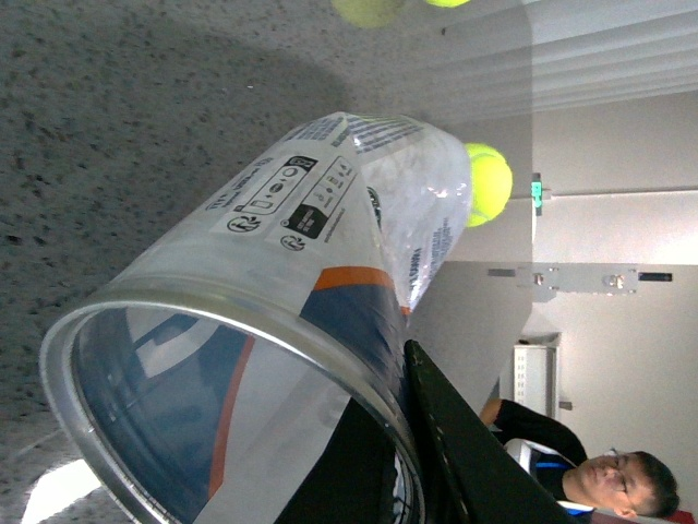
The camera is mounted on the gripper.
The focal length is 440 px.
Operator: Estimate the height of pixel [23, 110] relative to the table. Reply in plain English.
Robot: Its height is 0 mm.
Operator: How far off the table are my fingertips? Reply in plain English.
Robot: The drop is 80 mm.
